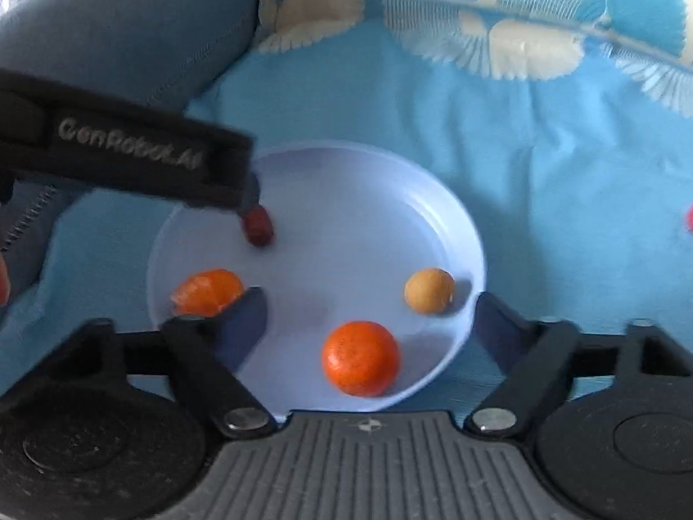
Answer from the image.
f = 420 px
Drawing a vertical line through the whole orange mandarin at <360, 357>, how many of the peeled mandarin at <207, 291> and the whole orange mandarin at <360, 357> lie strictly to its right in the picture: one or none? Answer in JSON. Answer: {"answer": "none"}
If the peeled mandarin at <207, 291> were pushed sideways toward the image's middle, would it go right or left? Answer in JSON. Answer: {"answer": "right"}
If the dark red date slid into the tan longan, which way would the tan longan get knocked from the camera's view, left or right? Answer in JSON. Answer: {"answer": "right"}
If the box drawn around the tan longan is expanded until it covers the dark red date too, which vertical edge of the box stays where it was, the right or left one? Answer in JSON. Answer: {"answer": "right"}
